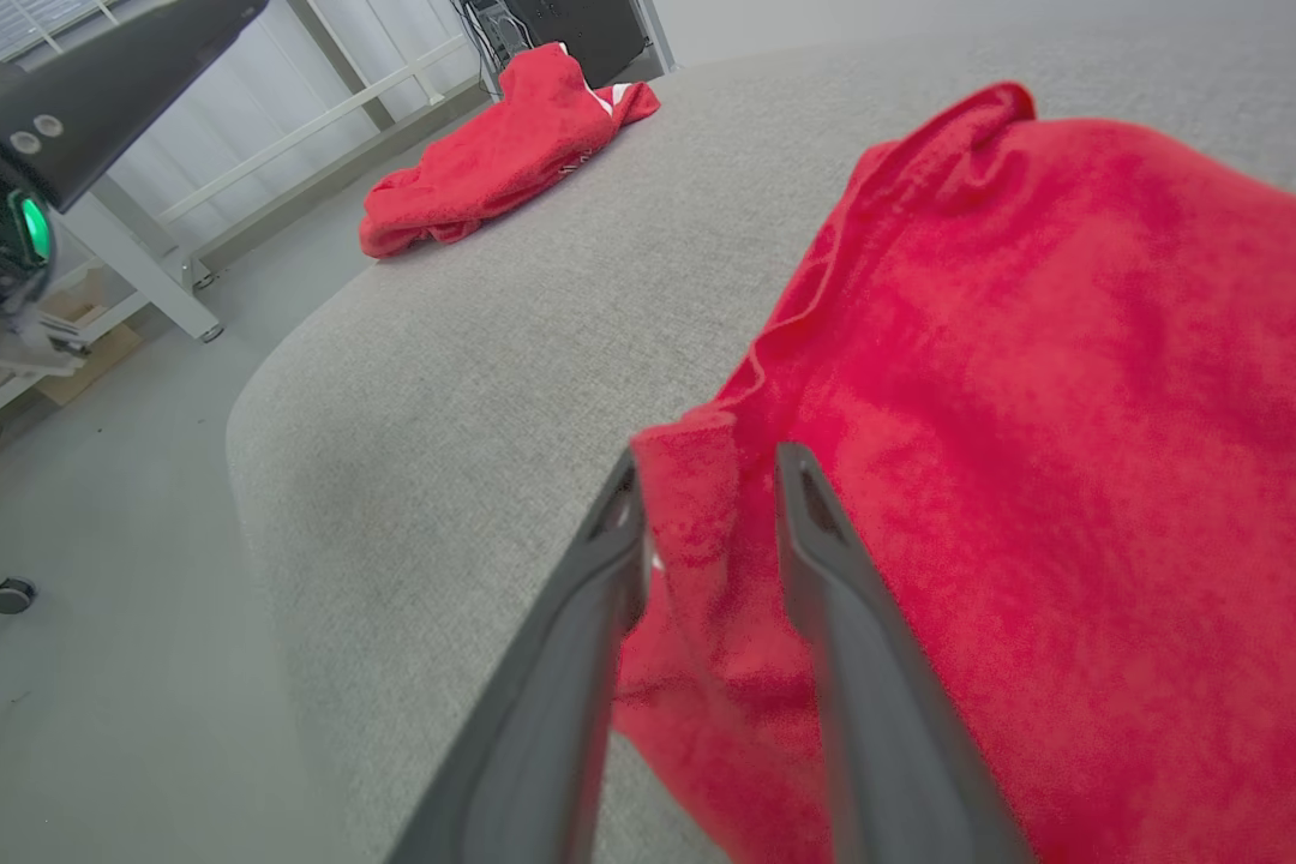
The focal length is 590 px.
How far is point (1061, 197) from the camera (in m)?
0.117
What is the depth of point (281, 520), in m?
0.241
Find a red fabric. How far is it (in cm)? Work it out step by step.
Pixel: (526, 142)
Endpoints: (361, 245), (585, 84)
Apparent size = √((585 - 361)² + (245 - 84)²) = 276 px
True size ≈ 18.2 cm
Distance = focal length × true size / apparent size = 590 × 18.2 / 276 = 38.9 cm
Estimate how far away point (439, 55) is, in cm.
253.9
